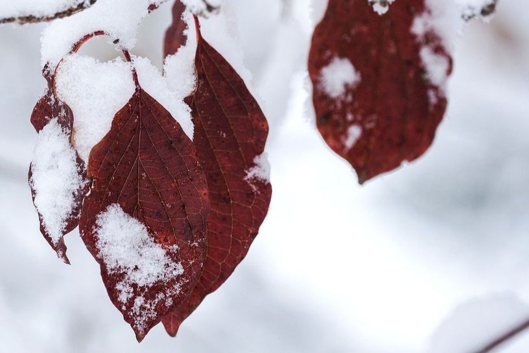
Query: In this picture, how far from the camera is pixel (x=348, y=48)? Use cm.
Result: The camera is 11.8 cm from pixel (x=348, y=48).
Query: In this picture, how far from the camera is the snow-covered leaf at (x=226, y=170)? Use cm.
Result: The camera is 14.1 cm from the snow-covered leaf at (x=226, y=170).
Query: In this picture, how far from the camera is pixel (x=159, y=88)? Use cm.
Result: The camera is 14.2 cm from pixel (x=159, y=88).
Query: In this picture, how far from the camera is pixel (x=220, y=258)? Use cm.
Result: The camera is 14.3 cm from pixel (x=220, y=258).
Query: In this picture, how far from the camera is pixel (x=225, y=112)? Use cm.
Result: The camera is 13.9 cm from pixel (x=225, y=112).
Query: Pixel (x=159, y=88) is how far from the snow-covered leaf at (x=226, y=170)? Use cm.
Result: Estimated: 2.3 cm.
